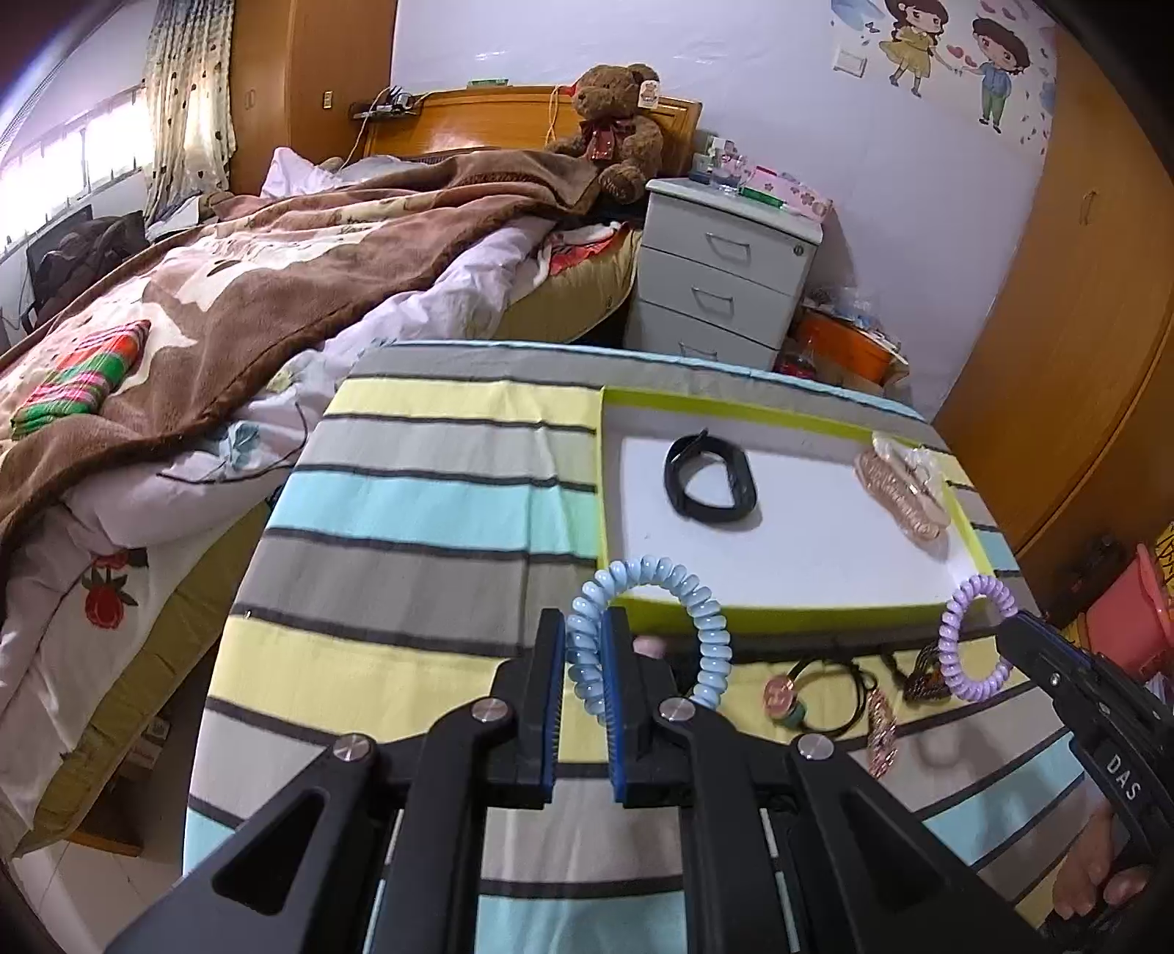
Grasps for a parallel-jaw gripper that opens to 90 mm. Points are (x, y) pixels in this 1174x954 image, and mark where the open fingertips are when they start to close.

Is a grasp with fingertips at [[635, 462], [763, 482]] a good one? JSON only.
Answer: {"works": true}

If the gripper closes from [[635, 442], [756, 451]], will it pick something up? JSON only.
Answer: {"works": false, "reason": "slips"}

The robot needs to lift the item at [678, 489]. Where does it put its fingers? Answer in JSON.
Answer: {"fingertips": [[648, 458], [768, 513]]}

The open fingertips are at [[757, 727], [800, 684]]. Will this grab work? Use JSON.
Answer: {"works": true}

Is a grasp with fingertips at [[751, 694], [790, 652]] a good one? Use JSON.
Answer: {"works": false, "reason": "blocked"}

